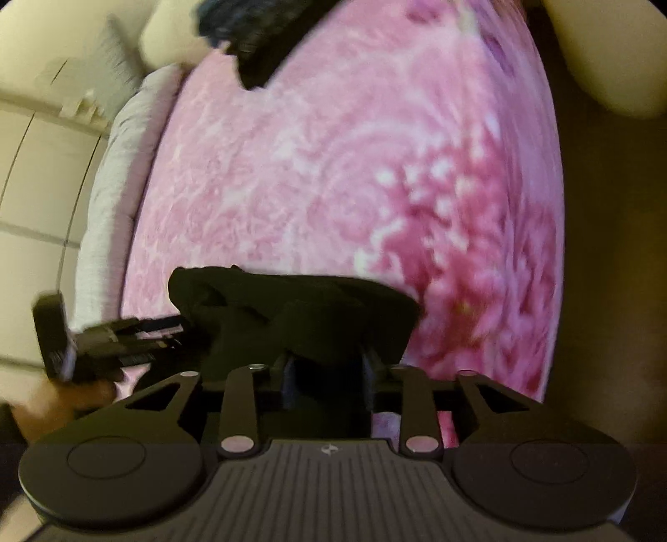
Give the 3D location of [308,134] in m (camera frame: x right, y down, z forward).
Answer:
(-0.027, -0.160, 0.296)

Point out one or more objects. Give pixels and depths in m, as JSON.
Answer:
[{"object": "pale grey ribbed cover", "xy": [104, 233], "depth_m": 0.726}]

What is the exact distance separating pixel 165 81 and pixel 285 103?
0.787 m

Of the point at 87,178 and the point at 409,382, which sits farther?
the point at 87,178

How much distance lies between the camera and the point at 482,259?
0.558ft

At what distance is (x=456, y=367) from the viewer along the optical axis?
17.0cm

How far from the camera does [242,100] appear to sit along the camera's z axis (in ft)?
1.499

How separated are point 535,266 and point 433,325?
13.2 centimetres

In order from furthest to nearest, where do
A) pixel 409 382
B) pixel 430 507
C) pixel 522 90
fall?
pixel 522 90
pixel 409 382
pixel 430 507

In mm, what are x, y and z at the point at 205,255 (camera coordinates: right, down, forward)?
(-186, -46, 419)

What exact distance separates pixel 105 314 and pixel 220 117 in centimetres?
64.4

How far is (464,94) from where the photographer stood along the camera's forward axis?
188 millimetres

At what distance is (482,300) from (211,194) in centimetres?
42.7

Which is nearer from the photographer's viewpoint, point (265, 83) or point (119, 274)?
point (265, 83)

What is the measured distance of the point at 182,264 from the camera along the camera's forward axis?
0.477 m

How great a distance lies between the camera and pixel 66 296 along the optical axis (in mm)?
1482

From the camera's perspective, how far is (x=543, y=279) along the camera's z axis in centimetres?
24.2

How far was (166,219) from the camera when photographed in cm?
58.8
